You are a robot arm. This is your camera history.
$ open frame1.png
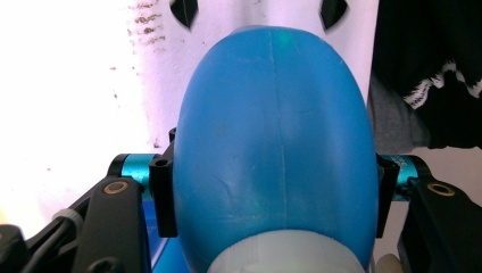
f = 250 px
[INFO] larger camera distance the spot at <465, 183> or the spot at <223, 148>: The spot at <465, 183>.
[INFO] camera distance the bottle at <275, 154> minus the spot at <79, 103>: -0.231 m.
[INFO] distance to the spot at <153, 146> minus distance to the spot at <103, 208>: 0.251 m.
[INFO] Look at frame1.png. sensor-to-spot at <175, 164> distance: 0.075 m.
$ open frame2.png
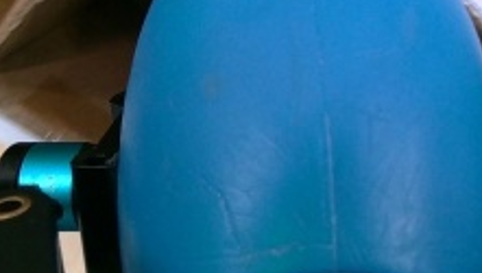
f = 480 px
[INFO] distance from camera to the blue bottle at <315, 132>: 0.066 m.
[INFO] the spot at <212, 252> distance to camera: 0.065 m.
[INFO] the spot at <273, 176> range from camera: 0.065 m.
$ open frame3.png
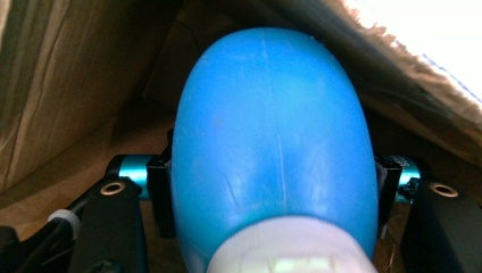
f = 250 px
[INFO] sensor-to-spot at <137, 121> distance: 0.170 m.
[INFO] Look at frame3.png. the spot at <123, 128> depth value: 0.151 m.
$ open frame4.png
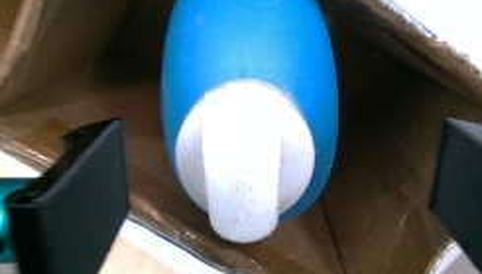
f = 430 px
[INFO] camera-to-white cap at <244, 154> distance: 0.091 m.
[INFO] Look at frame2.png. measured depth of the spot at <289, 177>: 0.065 m.
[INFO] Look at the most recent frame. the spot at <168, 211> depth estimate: 0.143 m.
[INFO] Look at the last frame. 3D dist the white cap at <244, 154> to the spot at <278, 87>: 0.021 m.
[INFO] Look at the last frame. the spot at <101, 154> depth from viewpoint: 0.088 m.
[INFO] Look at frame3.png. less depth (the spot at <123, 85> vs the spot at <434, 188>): The spot at <434, 188>.
